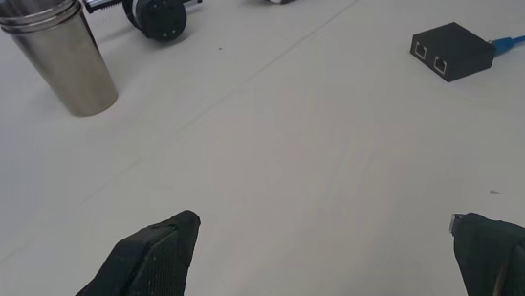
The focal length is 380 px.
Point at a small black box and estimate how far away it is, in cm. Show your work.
Location: (448, 49)
Edge pixels: (419, 33), (482, 70)
Apparent span = √((482 − 419)² + (70 − 33)²) = 73 px
Physical span ≈ 6.4 cm
Distance = focal length × physical span / apparent span = 380 × 6.4 / 73 = 33.3 cm
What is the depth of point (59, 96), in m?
0.326
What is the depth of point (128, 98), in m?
0.351
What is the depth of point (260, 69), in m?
0.356
